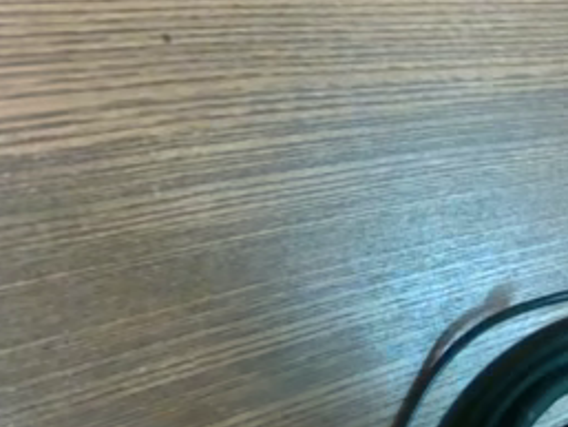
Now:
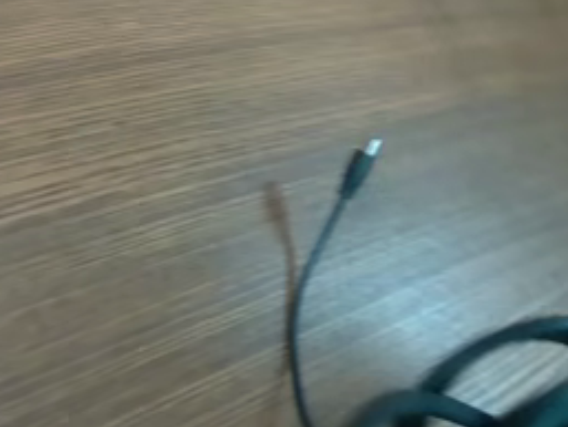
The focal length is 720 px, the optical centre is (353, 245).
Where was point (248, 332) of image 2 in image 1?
[299, 361]
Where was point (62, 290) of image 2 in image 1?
[48, 272]
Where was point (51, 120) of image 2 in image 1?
[72, 22]
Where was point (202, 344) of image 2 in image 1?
[233, 370]
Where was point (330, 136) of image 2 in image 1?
[452, 98]
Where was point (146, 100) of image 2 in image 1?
[212, 13]
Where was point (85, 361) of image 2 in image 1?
[64, 379]
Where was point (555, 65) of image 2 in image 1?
out of view
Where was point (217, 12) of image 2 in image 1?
out of view
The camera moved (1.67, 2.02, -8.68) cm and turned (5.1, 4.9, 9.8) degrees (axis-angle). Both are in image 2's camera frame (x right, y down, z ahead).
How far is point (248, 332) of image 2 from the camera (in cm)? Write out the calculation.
In image 1: (299, 361)
Lens distortion: small
Without the rotation = (299, 361) rotated by (-5.1, -4.9, -9.8) degrees = (262, 442)
Parallax in y = 442 − 332 = 110 px
Pixels from centre = 442 − 245 = 197 px
Depth = (focal length × move down − pixels from centre × move ahead) ÷ parallax = (720 × 2.02 − 197 × (-8.68)) ÷ 110 = (1454.4 − (-1709.96)) ÷ 110 = 3164.36 ÷ 110 = 28.8 cm
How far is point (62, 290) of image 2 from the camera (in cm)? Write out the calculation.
In image 1: (48, 272)
Lens distortion: small
Without the rotation = (48, 272) rotated by (-5.1, -4.9, -9.8) degrees = (-16, 399)
Parallax in y = 399 − 290 = 109 px
Pixels from centre = 399 − 245 = 154 px
Depth = (focal length × move down − pixels from centre × move ahead) ÷ parallax = (720 × 2.02 − 154 × (-8.68)) ÷ 109 = (1454.4 − (-1336.72)) ÷ 109 = 2791.12 ÷ 109 = 25.6 cm
